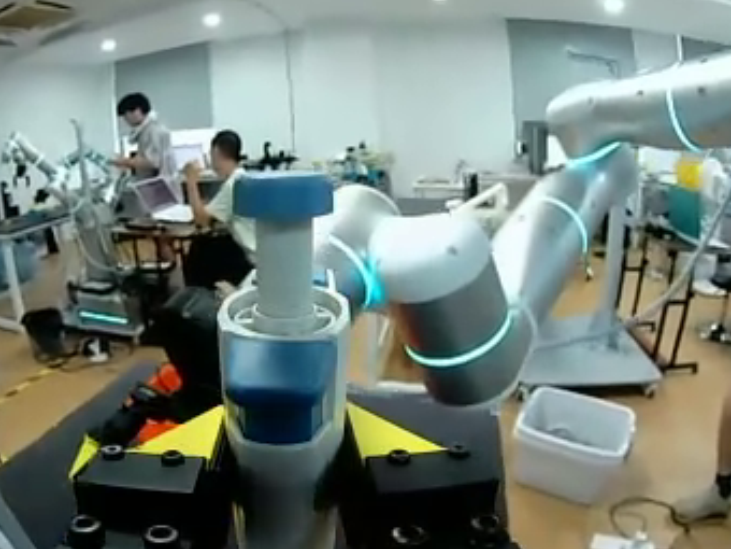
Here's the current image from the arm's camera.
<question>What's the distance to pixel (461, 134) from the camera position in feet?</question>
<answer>16 feet</answer>
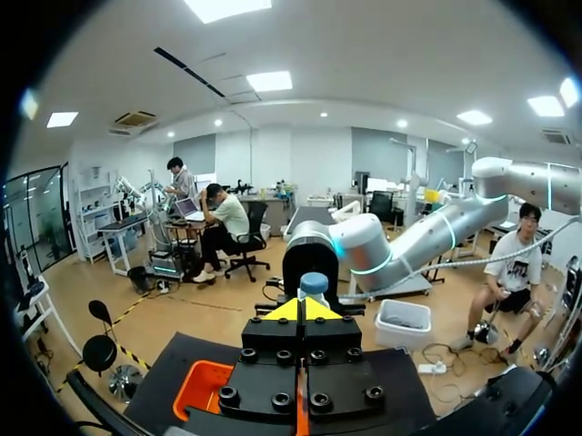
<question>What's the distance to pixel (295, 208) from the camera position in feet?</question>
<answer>16 feet</answer>
